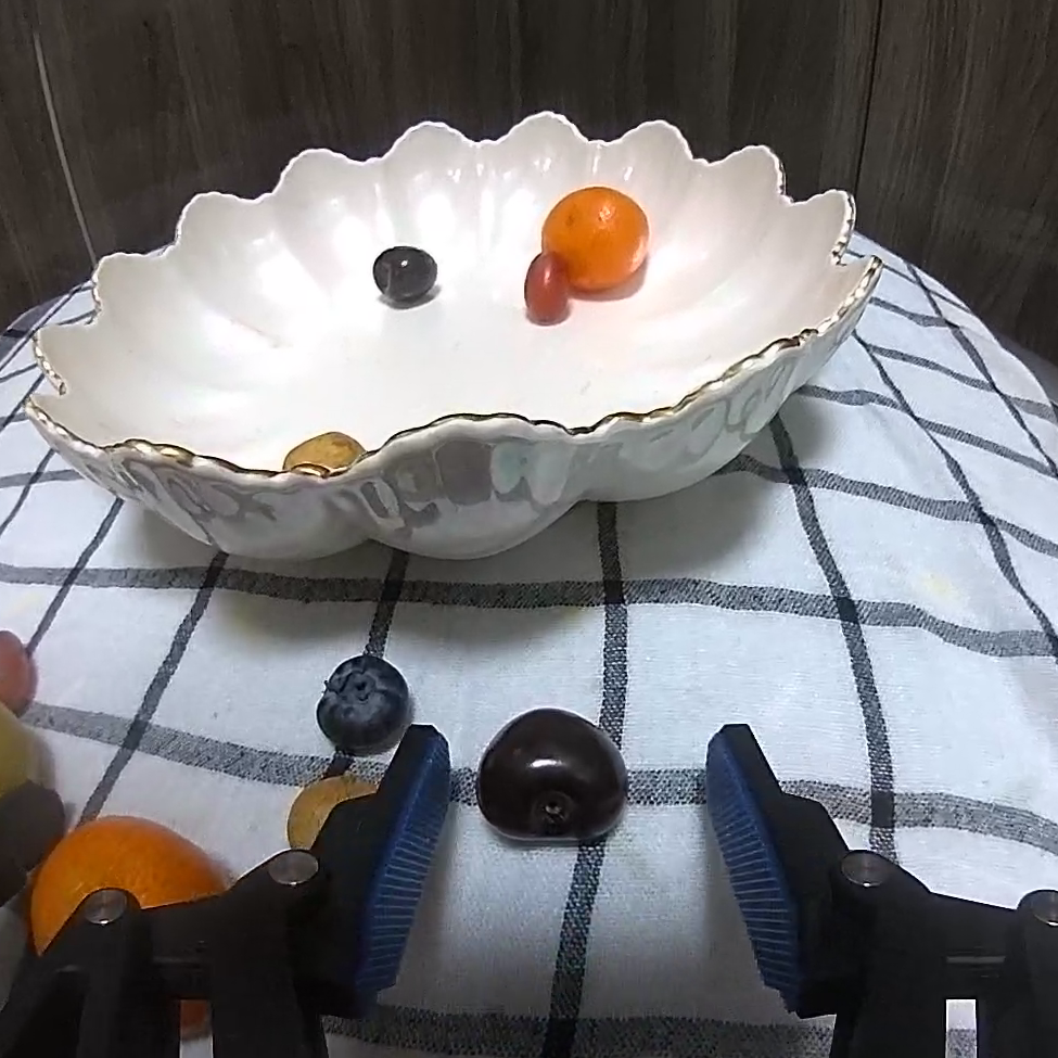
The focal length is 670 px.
The segment joining the red oval fruit @ (546, 280) and the dark cherry @ (552, 779) has a length of 7.7 inches.
Comparing the blueberry @ (365, 705) and the red oval fruit @ (546, 280), the more distant object is the red oval fruit.
The dark cherry @ (552, 779) is roughly 1.1 inches across.
Comparing how far the scalloped white bowl and the dark cherry @ (552, 779) are from the camera, the farther is the scalloped white bowl.
